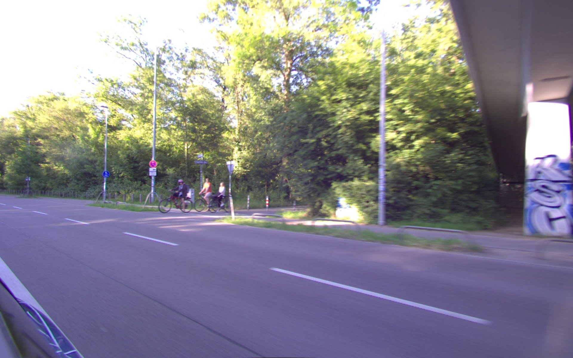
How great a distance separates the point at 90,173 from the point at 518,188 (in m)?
43.7

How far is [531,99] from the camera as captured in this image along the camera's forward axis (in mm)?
9288

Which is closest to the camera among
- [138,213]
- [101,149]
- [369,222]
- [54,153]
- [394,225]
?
[394,225]

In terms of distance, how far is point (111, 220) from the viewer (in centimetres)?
1204

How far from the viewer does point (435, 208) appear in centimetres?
1093

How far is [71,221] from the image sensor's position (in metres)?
11.9

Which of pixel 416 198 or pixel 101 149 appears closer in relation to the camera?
pixel 416 198

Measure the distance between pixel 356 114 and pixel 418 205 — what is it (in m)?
4.41

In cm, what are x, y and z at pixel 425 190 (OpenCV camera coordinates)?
(649, 56, 1344)

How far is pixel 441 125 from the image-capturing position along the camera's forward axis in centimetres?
1362

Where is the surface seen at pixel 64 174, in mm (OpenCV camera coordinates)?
(-30313, -403, 41414)

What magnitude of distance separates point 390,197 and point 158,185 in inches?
1040

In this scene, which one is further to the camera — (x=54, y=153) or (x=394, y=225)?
(x=54, y=153)

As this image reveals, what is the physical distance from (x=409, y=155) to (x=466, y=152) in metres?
3.39

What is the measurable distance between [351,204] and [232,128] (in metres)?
21.7

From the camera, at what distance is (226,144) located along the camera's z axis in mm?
32002

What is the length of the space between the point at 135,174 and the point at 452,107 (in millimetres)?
29880

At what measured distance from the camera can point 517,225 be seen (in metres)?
12.2

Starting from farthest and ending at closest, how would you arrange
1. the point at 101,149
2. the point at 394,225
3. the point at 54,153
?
the point at 54,153, the point at 101,149, the point at 394,225

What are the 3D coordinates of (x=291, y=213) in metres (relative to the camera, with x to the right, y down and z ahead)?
(0.53, 1.94, 16.91)

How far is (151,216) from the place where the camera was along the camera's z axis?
529 inches

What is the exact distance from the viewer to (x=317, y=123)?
14028 millimetres

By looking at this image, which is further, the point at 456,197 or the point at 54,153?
the point at 54,153
